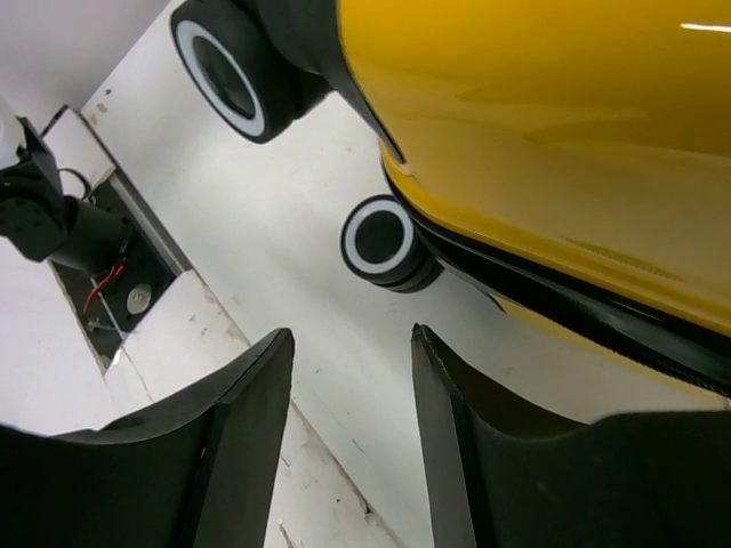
Input: To set a block down between the black wheel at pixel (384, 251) and the white tube in the image, which side of the black wheel should it go on, right or left? Return JSON.
Output: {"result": "left"}
Input: Putting the black wheel into the spot the white tube currently occupies means moving it which way in the image, left or right? Return JSON.
Output: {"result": "left"}
Input: After turning the picture upside down, would the black wheel end up nearer the bottom edge than the white tube? Return JSON.
Output: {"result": "no"}
